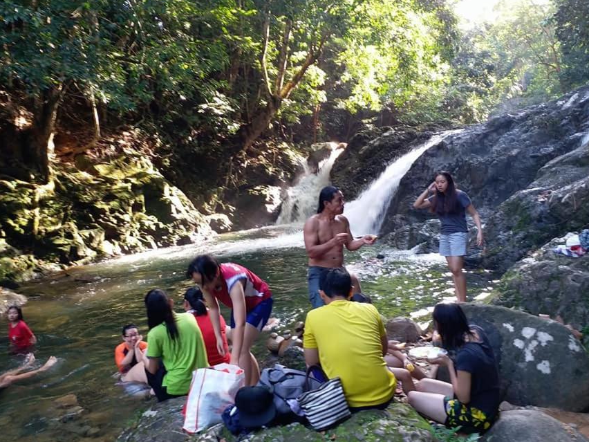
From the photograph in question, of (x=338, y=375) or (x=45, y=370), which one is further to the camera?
(x=45, y=370)

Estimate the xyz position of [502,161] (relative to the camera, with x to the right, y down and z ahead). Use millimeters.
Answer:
(5863, -1675, 12903)

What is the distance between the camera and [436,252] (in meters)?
11.3

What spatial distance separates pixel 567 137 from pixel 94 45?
1273cm

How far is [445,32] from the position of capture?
72.0ft

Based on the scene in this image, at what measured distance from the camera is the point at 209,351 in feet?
15.2

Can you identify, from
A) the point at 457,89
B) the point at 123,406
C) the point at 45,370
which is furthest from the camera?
the point at 457,89

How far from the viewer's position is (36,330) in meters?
7.66

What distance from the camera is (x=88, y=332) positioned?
24.7ft

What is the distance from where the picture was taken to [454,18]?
26.0 metres

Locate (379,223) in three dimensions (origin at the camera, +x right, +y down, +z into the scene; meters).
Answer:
(2.96, 0.10, 15.95)

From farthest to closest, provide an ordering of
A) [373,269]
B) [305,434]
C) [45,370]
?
[373,269] → [45,370] → [305,434]

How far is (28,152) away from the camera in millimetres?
13433

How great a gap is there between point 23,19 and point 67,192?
612 centimetres

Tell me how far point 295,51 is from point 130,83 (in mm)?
9598

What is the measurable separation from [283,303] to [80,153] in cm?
1109

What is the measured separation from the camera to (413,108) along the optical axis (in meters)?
29.2

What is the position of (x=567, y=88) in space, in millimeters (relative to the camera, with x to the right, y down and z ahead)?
(14830, -7225, 24997)

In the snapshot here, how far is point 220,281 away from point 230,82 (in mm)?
18566

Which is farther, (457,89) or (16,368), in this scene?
(457,89)

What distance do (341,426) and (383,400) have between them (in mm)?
386

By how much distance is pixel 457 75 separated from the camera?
3235 centimetres

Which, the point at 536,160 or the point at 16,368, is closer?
the point at 16,368
